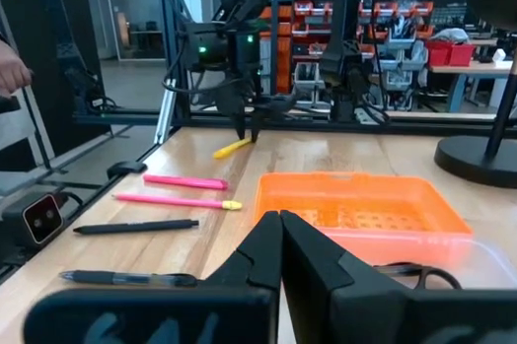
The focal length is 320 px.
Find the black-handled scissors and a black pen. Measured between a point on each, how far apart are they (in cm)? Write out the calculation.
Black-handled scissors: at (398, 269), depth ~ 29.5 cm
Black pen: at (82, 276), depth ~ 30.3 cm
Offset in the image plane ~ 29.9 cm
Depth offset = 30.3 - 29.5 = 0.8 cm
Distance = sqrt(offset in the image plane**2 + depth offset**2) = sqrt(29.9**2 + 0.8**2) = 29.9 cm
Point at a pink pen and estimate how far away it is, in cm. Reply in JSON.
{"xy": [216, 184], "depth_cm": 46.3}
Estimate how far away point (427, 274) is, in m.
0.286
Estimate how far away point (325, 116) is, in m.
0.692
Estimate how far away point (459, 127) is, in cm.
64.0
